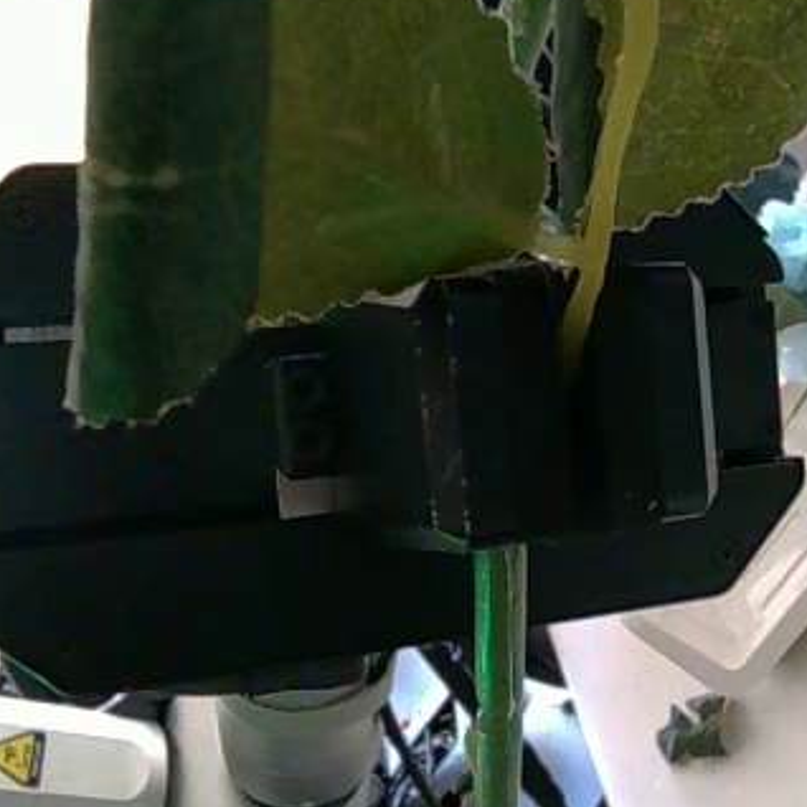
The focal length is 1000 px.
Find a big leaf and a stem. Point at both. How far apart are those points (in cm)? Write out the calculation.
Big leaf: pixel (371, 107), depth ≈ 6.1 cm
Stem: pixel (498, 579), depth ≈ 10.3 cm
Difference in the image plane ≈ 3.7 cm
Depth difference = 10.3 - 6.1 = 4.2 cm
Total distance = sqrt(difference in the image plane^2 + depth difference^2) = sqrt(3.7^2 + 4.2^2) = 5.6 cm
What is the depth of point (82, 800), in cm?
42.1
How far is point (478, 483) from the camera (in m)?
0.074
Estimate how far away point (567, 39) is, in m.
0.074
